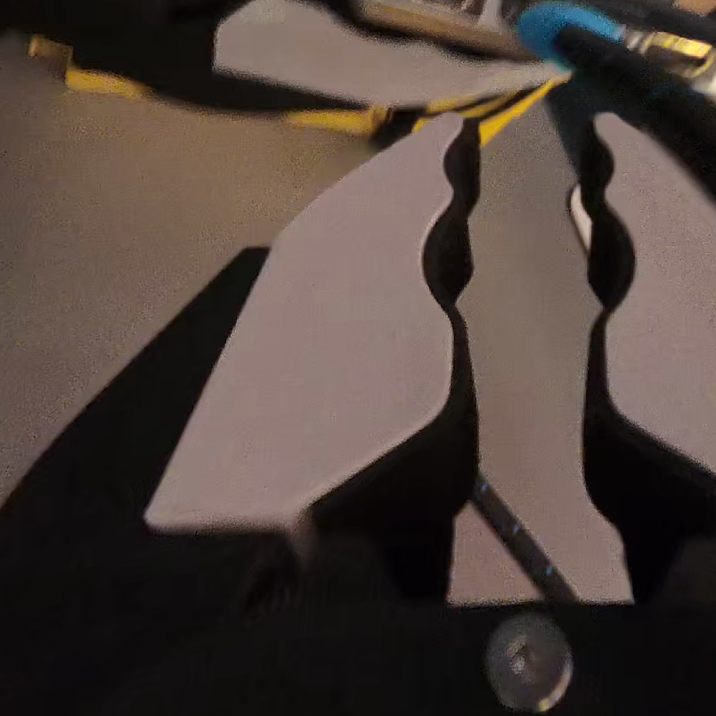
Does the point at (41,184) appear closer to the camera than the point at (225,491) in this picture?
No.
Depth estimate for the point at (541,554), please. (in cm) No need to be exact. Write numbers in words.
Forty centimetres.
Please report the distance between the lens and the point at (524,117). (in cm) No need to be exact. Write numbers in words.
Fifty-six centimetres.
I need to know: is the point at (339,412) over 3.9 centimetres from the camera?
Yes.
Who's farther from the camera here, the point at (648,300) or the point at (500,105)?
The point at (500,105).
